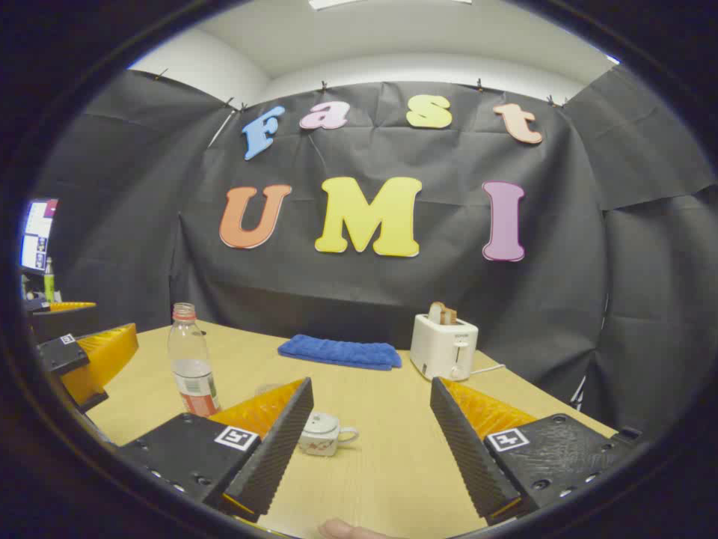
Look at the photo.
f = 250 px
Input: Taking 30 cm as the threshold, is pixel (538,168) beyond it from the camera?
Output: yes
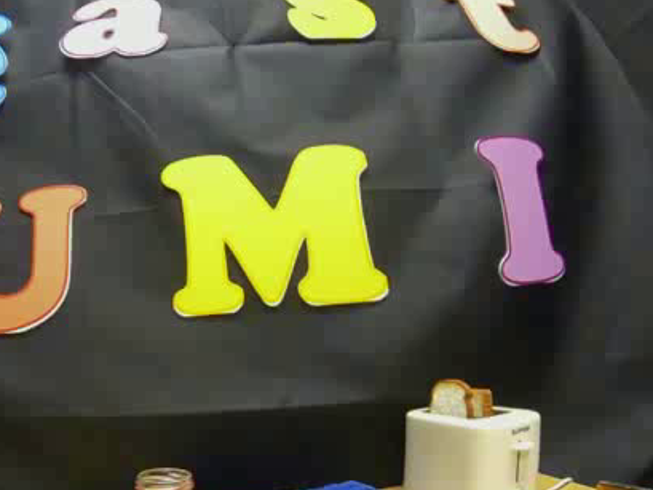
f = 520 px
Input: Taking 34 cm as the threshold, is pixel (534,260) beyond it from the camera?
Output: yes
